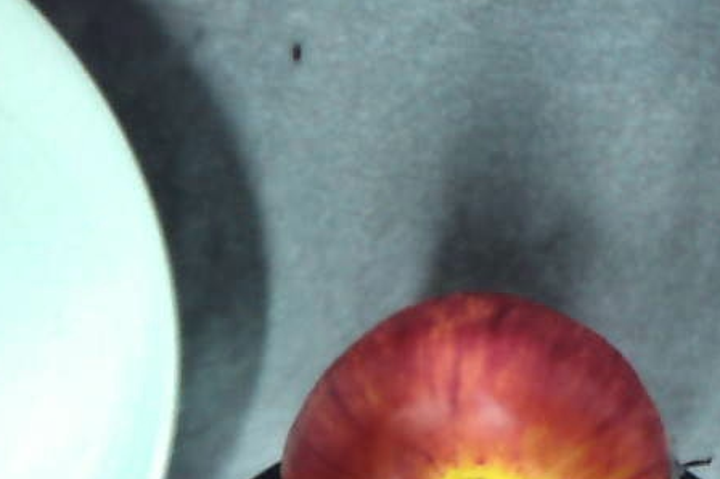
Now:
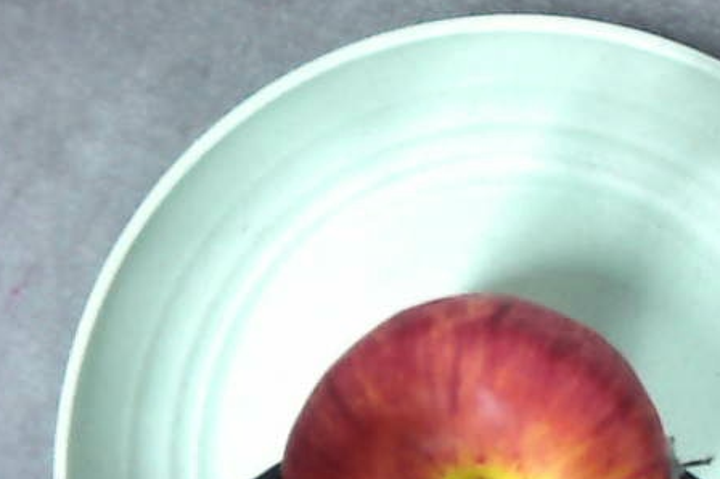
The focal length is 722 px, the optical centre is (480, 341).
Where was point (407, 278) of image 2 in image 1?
out of view
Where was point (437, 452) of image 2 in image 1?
moved
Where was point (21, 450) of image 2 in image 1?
out of view
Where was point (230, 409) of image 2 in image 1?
out of view
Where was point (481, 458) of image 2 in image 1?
moved
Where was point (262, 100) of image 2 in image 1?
out of view
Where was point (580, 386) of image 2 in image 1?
moved
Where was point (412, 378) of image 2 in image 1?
moved
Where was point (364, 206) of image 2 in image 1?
out of view
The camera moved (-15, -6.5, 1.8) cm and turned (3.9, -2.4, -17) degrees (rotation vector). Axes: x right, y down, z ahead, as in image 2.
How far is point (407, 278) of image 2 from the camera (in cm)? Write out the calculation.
In image 1: out of view, so can't triangulate
Estimated depth ≈ 18.2 cm
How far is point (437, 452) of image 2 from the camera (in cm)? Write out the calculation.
In image 1: it moved, so can't triangulate
Estimated depth ≈ 10.5 cm
